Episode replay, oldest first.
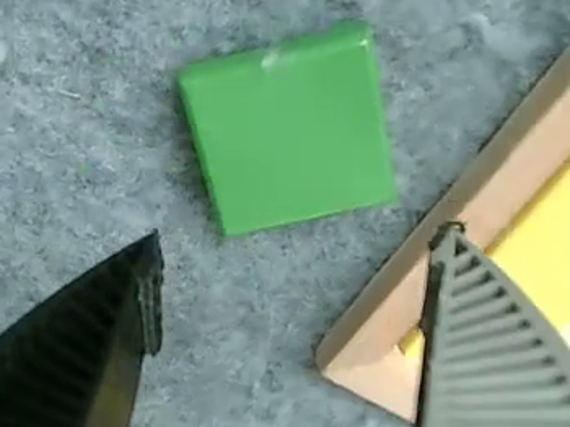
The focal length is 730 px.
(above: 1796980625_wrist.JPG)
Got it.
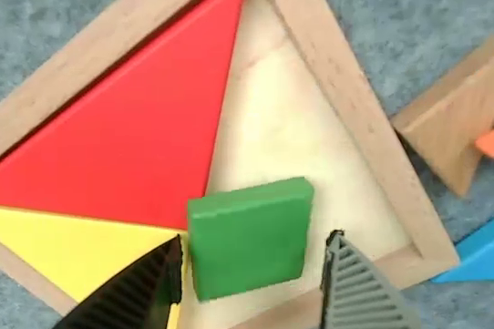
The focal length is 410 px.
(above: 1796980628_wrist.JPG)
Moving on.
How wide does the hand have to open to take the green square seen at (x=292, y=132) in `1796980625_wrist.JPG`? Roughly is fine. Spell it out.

Four centimetres.

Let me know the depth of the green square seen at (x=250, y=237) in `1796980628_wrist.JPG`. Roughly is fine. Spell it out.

Twelve centimetres.

